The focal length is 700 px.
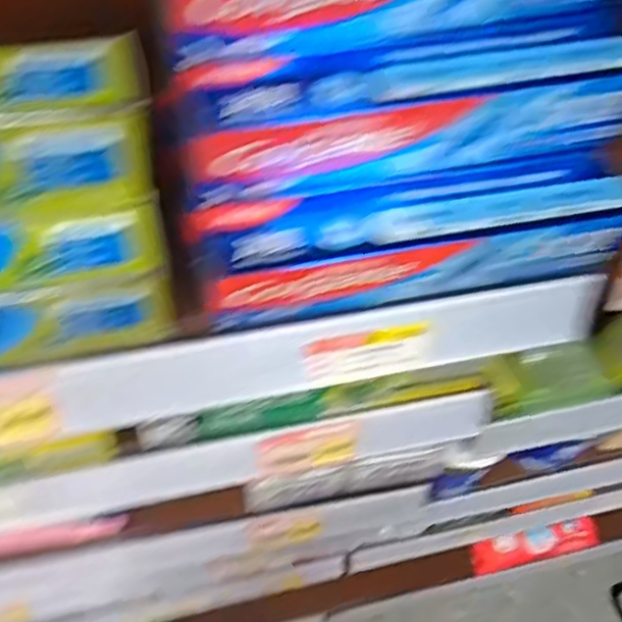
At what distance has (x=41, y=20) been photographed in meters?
0.453

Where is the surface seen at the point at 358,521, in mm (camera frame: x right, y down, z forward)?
(72, 323, 1066)

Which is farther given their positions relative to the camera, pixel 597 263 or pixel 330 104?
pixel 597 263

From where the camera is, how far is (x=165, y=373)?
0.341m

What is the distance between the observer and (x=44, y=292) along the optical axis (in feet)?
0.901

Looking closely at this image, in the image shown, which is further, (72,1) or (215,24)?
(72,1)

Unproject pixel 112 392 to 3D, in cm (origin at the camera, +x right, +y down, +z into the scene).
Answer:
(-9.9, 4.0, 33.9)

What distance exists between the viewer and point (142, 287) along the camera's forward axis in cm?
28.4

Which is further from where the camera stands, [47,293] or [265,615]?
[265,615]

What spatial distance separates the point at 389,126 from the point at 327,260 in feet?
0.203

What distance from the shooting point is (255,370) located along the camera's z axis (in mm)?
355

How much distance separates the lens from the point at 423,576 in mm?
1565

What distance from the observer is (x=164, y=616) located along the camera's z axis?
3.476 feet

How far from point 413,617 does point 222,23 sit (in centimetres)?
151.9

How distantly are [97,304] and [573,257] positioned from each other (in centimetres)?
23.4

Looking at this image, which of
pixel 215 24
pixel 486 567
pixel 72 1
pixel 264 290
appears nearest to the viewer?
pixel 215 24

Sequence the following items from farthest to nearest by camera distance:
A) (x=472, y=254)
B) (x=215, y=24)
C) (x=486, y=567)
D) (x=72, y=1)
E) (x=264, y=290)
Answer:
(x=486, y=567)
(x=72, y=1)
(x=472, y=254)
(x=264, y=290)
(x=215, y=24)

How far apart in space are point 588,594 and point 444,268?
1513 mm

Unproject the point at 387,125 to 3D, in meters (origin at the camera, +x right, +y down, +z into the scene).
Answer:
(0.032, -0.078, 0.301)

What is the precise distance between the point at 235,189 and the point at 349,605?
140.0cm

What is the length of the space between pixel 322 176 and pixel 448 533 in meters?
0.931

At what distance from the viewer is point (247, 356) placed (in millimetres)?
345

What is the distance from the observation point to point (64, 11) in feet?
1.492
